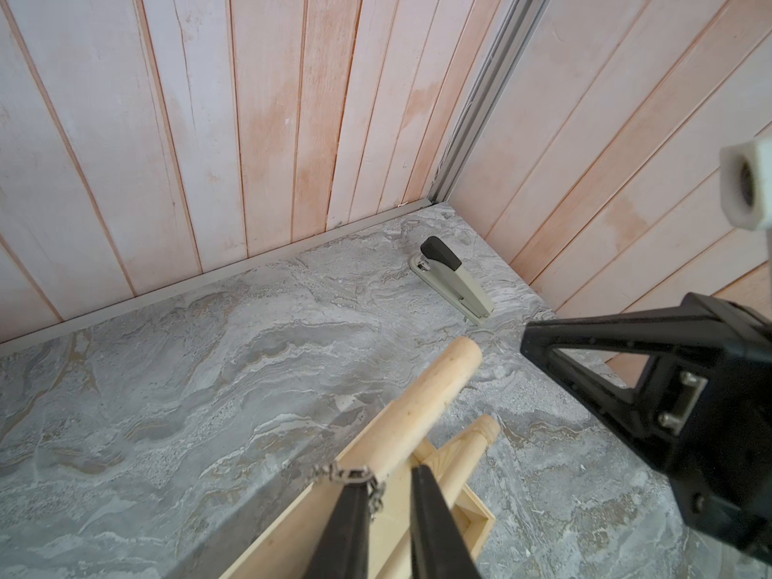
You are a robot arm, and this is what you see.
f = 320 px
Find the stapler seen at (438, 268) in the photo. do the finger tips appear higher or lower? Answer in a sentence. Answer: In the photo, the finger tips appear lower than the stapler seen at (438, 268).
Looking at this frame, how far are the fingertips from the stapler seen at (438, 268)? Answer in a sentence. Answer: The stapler seen at (438, 268) sits 42.3 centimeters from the gripper's fingertips.
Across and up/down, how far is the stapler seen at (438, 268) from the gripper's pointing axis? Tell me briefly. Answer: Shift 7.5 centimeters right and 10.3 centimeters down.
